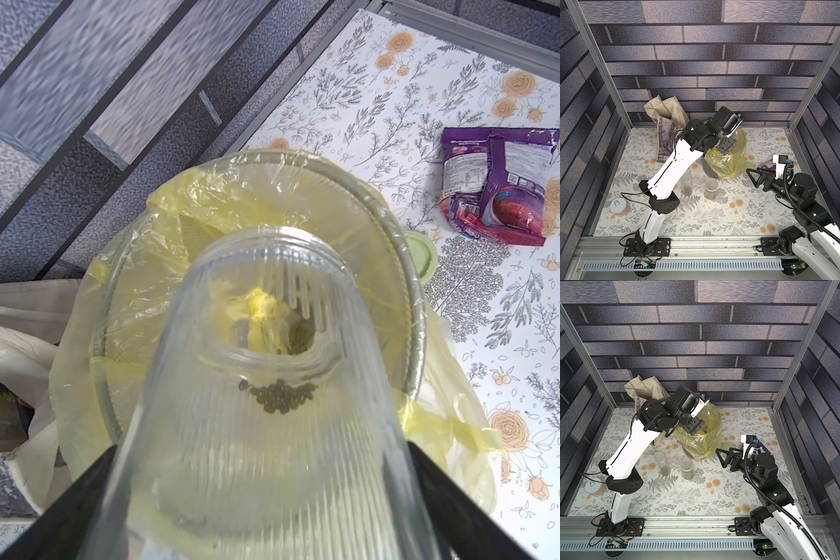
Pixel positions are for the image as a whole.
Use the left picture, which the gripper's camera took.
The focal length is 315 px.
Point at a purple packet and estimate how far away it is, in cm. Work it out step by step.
Location: (497, 187)
Endpoints: (498, 242), (500, 127)
Span in pixels = √((500 - 498)² + (242 - 127)²) = 115 px
True span ≈ 14.7 cm
Distance = focal length × true span / span in pixels = 315 × 14.7 / 115 = 40.3 cm
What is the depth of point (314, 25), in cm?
59.8
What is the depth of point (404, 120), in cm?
50.1
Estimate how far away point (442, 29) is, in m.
0.536
